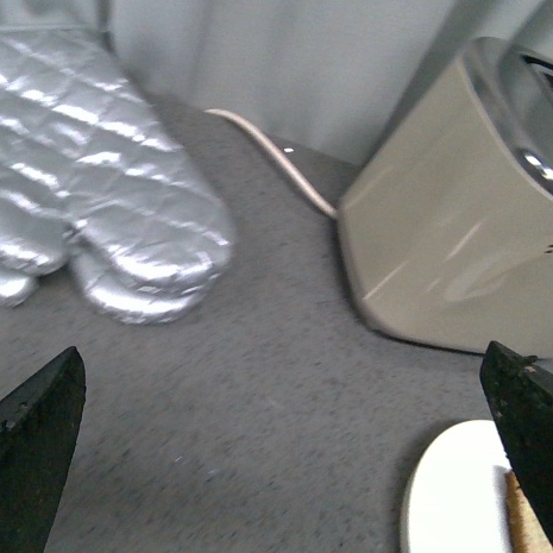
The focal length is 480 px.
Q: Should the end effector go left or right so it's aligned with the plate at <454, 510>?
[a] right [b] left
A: [a] right
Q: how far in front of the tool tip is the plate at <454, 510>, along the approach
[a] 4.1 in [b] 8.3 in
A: [a] 4.1 in
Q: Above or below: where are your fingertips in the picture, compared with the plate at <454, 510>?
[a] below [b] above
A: [b] above
